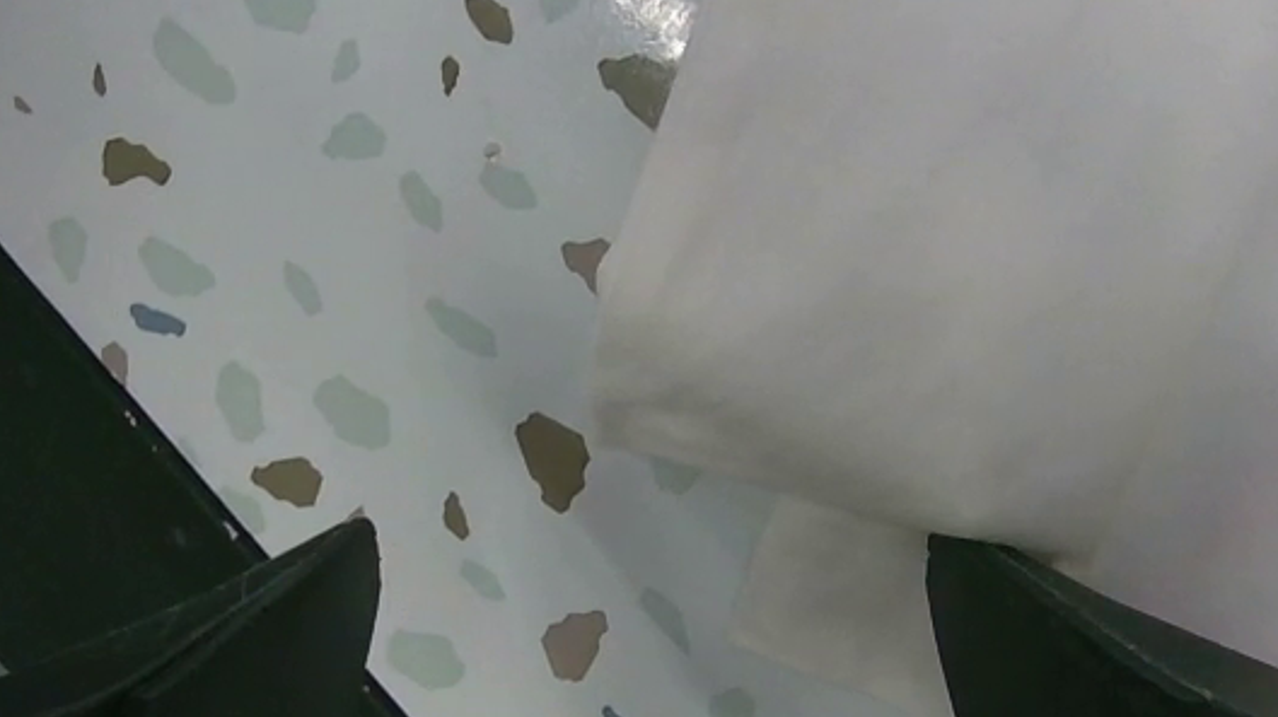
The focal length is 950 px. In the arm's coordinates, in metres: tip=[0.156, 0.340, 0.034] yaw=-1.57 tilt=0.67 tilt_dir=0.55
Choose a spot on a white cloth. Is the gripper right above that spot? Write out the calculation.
White cloth: pixel (1008, 90)
Going straight down, the gripper lands at: (702, 495)
Offset right in the picture ≈ 0.045 m
Offset up in the picture ≈ 0.068 m
Picture right, in the arm's axes = (cos(yaw), sin(yaw)) = (cos(-1.57), sin(-1.57)) = (0.001, -1.000)
Picture up, in the arm's axes = (-sin(yaw), cos(yaw)) = (1.000, 0.001)
Move = offset right * picture right + offset up * picture up = 0.045 * (0.001, -1.000) + 0.068 * (1.000, 0.001) = (0.068, -0.045) m
Goal = tip + move = (0.156, 0.340) + (0.068, -0.045) = (0.224, 0.295) m
Distance to move = sqrt(0.068^2 + (-0.045)^2) = 0.082 m
Lined up (within 0.02 m)? 0.082 >= 0.02, so no
